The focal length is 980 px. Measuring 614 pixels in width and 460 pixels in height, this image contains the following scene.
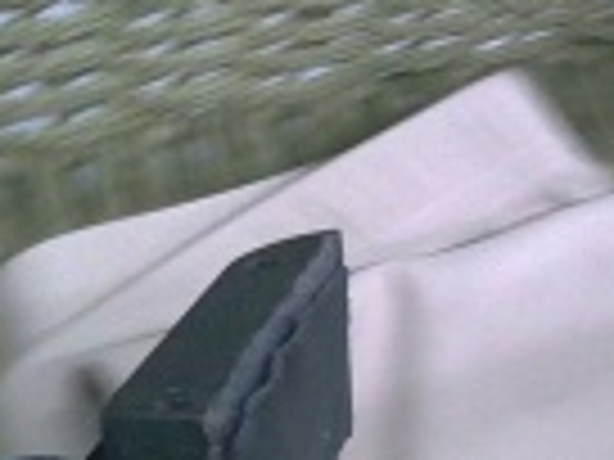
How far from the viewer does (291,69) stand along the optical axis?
21.9 centimetres

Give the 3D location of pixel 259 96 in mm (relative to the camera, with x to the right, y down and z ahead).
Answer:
(-9, -29, 224)

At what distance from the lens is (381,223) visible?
0.681 feet

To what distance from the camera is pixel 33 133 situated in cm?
21.2

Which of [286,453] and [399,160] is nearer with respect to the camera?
[286,453]

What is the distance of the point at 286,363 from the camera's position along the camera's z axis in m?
0.084

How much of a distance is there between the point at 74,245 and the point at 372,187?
0.190ft

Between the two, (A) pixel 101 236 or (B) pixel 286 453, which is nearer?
(B) pixel 286 453

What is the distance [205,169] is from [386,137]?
3.9 centimetres

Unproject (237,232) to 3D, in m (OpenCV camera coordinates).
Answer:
(-0.013, 0.000, 0.205)

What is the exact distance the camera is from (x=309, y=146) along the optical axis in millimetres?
226

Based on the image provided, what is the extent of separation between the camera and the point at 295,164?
0.734 ft

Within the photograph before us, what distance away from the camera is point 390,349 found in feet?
0.635

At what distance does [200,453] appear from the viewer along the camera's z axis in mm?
71

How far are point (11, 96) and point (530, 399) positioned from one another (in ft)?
0.372

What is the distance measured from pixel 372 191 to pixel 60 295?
0.062m

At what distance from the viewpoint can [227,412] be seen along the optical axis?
0.239ft

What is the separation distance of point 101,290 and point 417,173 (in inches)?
2.59

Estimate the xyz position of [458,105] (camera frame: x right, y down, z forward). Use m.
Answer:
(0.033, -0.027, 0.210)
